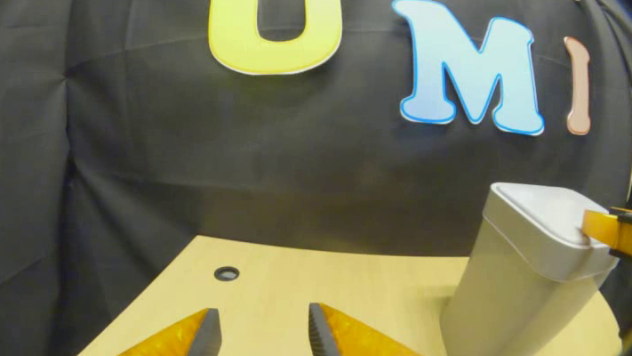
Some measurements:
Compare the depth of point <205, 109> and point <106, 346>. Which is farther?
Point <205, 109>.
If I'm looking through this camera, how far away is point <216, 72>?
602 millimetres.
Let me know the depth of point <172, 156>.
668 millimetres.
